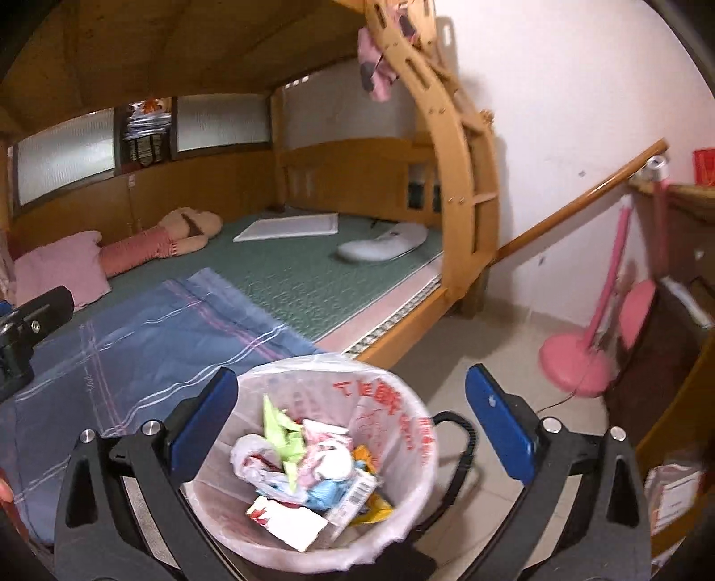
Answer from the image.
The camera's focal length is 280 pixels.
Looking at this photo, would you say the spot at pixel (162,128) is nearer to the camera than the pink fan stand located at (577,353)?
[A] Yes
[B] No
[B]
In this picture, how far from the camera is the white-lined trash bin located at (402,398)?
[A] 31.0cm
[B] 67.8cm
[A]
The spot at pixel (304,121) and the spot at pixel (128,285): which of them is farther from the lens?
[A] the spot at pixel (128,285)
[B] the spot at pixel (304,121)
[B]
Tell me if the spot at pixel (356,232) is farther away than the spot at pixel (221,326).
[A] Yes
[B] No
[A]
Find out if the spot at pixel (506,225) is farther than 60cm from the camera
[A] Yes
[B] No
[A]
From the camera, how far is the spot at pixel (354,237)?
[A] 117.0cm
[B] 71.2cm
[A]
What's the as-the-crow-flies distance from the spot at pixel (162,128) to the white-lined trash bin located at (402,398)?
[A] 780.2cm
[B] 396.3cm
[C] 201.3cm
[C]
